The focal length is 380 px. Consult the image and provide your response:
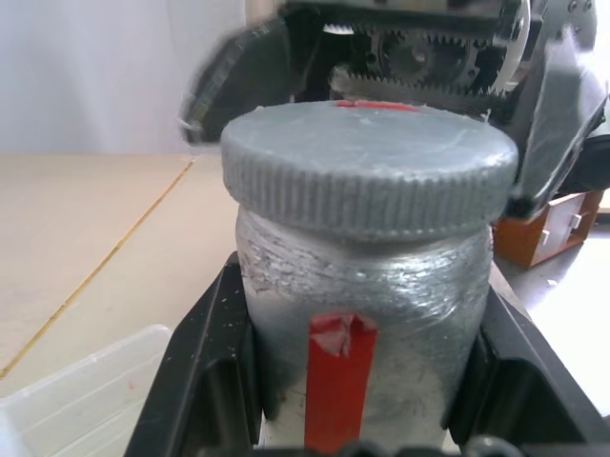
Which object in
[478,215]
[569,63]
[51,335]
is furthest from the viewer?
[51,335]

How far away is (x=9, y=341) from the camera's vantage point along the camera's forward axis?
0.282 metres

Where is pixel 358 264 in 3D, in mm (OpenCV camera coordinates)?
(8, 5, 53)

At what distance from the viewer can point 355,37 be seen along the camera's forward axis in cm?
11.7

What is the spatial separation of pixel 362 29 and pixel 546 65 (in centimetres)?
5.6

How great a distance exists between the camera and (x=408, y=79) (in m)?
0.116

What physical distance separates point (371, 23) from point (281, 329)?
95 mm

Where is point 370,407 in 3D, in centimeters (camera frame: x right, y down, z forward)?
(1.1, 3.0, 6.2)

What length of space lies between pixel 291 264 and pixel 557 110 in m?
0.057

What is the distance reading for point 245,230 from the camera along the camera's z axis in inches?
2.37

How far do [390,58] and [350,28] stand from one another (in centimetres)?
1.6

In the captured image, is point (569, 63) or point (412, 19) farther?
point (412, 19)

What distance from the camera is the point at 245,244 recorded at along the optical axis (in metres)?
0.061

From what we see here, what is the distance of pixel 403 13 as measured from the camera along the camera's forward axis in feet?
0.345

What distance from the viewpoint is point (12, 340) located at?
28.3 centimetres

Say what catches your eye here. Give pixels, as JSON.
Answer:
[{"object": "orange-brown box", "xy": [554, 229]}, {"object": "jar", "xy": [363, 344]}]

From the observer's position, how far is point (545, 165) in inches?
2.51
